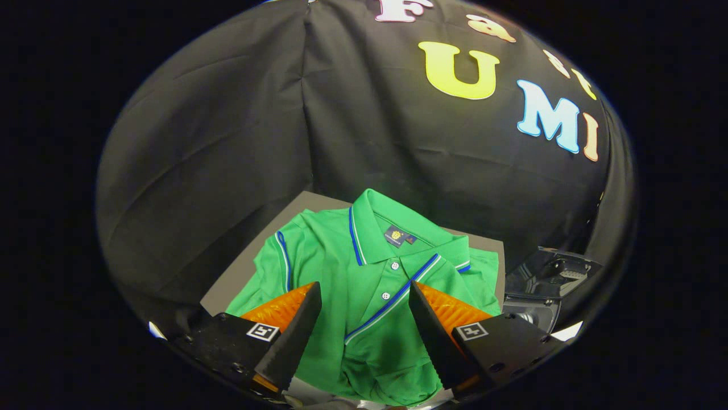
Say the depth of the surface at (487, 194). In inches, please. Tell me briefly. Estimated at 27.4 in.
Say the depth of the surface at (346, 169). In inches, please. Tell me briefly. Estimated at 31.2 in.
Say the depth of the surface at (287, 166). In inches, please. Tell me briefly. Estimated at 26.1 in.
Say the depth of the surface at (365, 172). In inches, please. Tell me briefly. Estimated at 31.3 in.
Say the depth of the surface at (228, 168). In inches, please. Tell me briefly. Estimated at 17.3 in.
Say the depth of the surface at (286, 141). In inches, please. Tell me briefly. Estimated at 23.8 in.
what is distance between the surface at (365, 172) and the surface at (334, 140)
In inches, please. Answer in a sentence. They're about 8.3 in apart.
